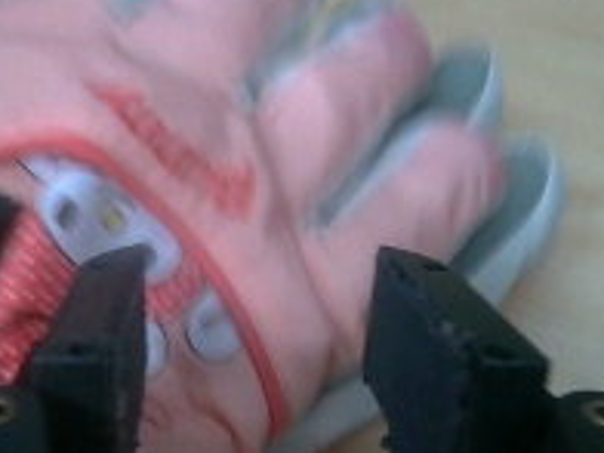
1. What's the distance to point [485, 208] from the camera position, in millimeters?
132mm
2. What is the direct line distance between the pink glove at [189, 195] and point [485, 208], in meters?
0.056m
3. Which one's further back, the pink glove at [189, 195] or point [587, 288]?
Point [587, 288]
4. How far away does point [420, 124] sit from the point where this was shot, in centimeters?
13.1cm
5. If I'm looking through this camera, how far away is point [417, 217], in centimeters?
11.6cm
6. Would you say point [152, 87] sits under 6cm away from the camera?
No
